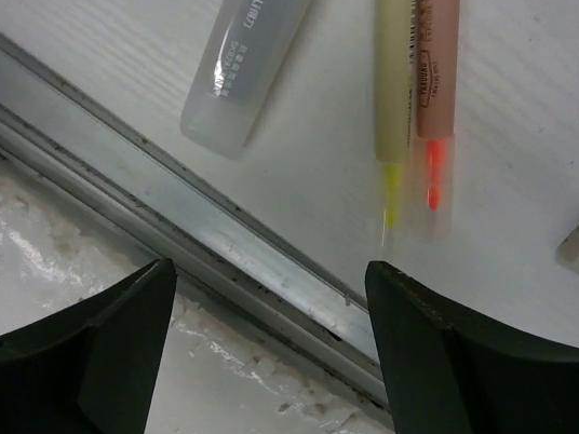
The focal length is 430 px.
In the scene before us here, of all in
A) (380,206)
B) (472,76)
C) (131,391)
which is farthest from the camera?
(380,206)

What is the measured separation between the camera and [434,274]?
171mm

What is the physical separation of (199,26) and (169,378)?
16.4 cm

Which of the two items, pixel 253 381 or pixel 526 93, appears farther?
pixel 253 381

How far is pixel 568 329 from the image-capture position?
176mm

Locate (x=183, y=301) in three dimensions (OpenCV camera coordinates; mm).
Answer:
(-48, 38, 189)

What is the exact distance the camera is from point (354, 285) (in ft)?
0.578

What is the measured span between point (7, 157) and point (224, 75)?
0.339 feet

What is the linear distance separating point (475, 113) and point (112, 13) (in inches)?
4.93

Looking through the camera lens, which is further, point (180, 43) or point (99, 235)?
point (99, 235)

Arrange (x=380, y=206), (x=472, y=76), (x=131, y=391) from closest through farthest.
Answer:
1. (x=131, y=391)
2. (x=472, y=76)
3. (x=380, y=206)

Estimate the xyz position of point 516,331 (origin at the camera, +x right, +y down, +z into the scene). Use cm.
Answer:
(4.5, 2.3, 8.6)

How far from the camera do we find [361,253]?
6.67 inches

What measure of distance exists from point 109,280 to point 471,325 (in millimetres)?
153

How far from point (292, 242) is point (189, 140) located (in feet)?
0.183

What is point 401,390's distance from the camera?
111mm

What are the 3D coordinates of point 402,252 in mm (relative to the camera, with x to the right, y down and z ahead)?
(44, 14, 167)

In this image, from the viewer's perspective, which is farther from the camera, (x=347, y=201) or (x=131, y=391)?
(x=347, y=201)

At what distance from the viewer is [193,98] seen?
0.137m

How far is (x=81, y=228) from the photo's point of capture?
6.98 inches

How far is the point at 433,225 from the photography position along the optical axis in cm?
16.1

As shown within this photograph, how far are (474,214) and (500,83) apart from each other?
46 mm

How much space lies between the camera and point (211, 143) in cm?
14.3
